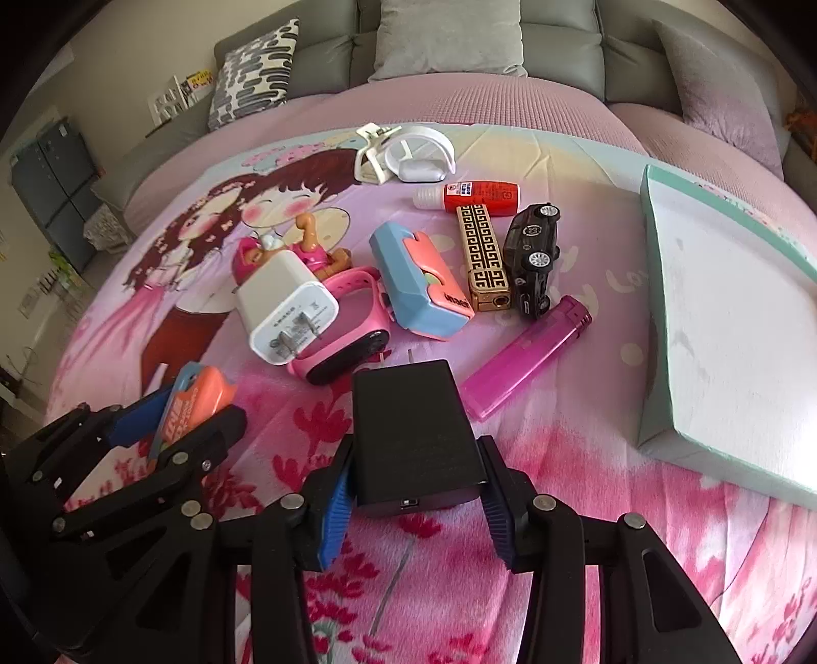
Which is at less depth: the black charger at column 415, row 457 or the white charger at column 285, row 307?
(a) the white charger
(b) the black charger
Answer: (b)
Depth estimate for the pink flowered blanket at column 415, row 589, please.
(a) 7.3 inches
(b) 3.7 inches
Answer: (b)
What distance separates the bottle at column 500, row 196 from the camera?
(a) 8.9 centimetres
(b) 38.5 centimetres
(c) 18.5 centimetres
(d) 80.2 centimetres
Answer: (c)
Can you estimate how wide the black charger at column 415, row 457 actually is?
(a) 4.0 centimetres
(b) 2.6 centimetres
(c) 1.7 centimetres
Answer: (a)
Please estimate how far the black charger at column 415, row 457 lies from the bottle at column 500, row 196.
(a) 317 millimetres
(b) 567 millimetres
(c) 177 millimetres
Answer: (c)
